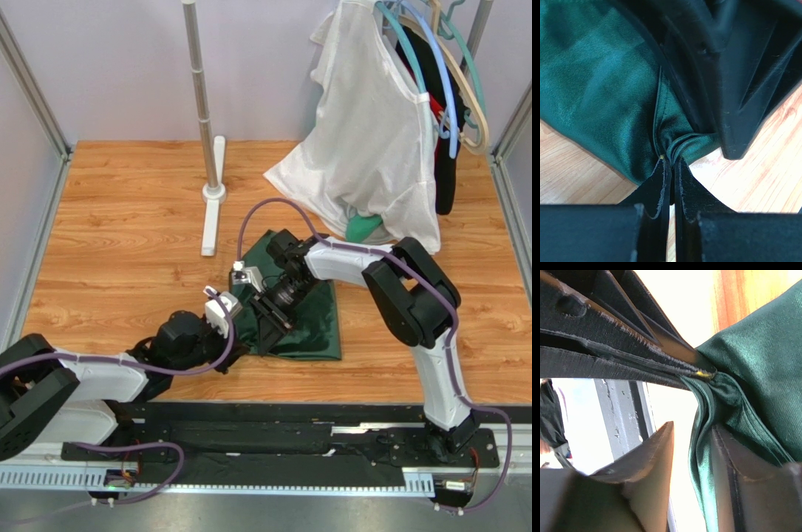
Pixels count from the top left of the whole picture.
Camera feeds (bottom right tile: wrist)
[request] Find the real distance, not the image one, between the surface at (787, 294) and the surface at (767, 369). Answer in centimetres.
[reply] 3.2
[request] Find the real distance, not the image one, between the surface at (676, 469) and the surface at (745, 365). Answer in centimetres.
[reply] 14.2
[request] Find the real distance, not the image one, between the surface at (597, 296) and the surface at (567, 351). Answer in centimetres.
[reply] 3.7
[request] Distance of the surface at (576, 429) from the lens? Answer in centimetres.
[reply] 57.8
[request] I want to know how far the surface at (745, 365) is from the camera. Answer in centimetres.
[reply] 11.3
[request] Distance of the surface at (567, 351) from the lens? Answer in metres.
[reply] 0.097
